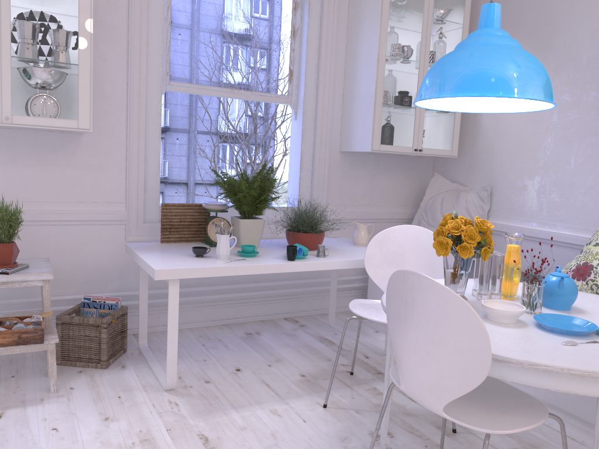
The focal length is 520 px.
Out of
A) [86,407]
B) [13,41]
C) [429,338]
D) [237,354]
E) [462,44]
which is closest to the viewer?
[429,338]

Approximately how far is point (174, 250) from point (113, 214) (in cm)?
60

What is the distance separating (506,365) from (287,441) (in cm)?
104

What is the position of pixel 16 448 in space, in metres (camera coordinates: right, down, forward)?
(-1.07, 0.85, 1.97)

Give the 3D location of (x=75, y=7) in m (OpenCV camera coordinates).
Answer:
(-1.13, -1.09, 2.60)

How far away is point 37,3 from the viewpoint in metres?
2.52

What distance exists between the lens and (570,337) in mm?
1655

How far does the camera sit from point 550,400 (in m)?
2.61

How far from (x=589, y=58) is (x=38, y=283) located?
133 inches

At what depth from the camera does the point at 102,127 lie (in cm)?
310

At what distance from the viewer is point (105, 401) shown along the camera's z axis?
2.37m

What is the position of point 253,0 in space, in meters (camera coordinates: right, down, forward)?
(-0.32, -1.55, 3.60)

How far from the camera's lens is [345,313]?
4.01 meters

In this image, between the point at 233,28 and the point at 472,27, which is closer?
the point at 233,28

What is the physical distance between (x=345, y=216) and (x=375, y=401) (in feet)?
5.70

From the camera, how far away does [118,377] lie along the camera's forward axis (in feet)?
8.66

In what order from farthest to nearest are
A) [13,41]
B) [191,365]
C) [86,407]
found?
[191,365] → [13,41] → [86,407]

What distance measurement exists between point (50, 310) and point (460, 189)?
118 inches

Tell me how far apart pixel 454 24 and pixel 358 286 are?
82.2 inches

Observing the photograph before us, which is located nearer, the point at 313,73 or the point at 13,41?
the point at 13,41

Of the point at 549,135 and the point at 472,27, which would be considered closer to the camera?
the point at 549,135

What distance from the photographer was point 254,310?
3735mm

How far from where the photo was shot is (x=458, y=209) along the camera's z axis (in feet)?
13.0
